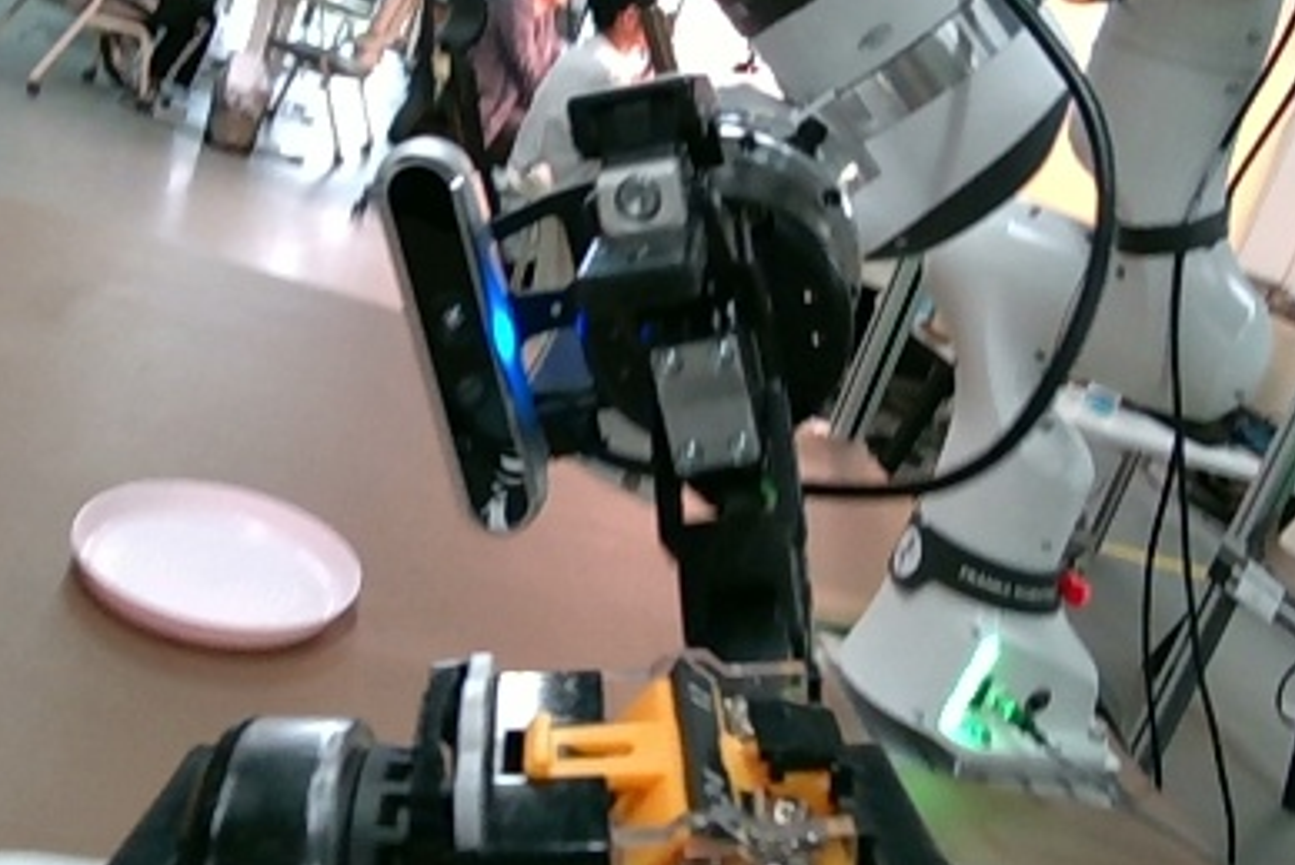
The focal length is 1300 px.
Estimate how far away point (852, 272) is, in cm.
38.0
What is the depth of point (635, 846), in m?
0.120
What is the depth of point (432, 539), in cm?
101.7
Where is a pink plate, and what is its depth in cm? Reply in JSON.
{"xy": [208, 566], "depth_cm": 83.4}
